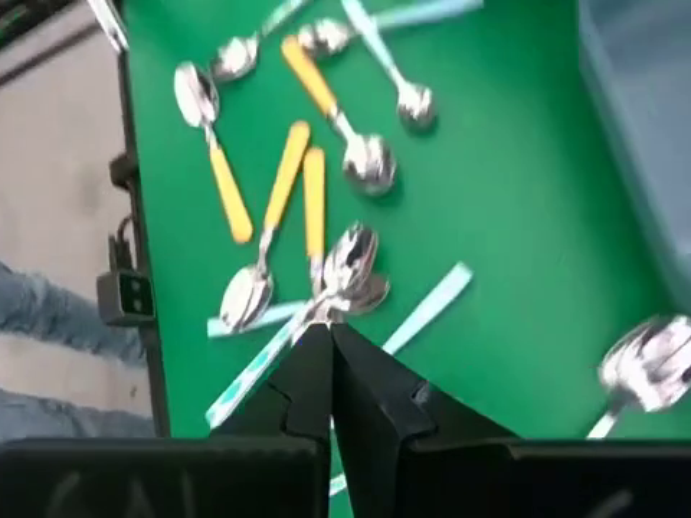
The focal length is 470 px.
Relative to where the jaws point in the wrist view, the spoon seen at x=655, y=361 is nine centimetres down.
The arm's lateral step to align the jaws with the spoon seen at x=655, y=361 is twenty-one centimetres right.
Counting only the direction the gripper points, the spoon seen at x=655, y=361 is ahead of the jaw tips by thirteen centimetres.
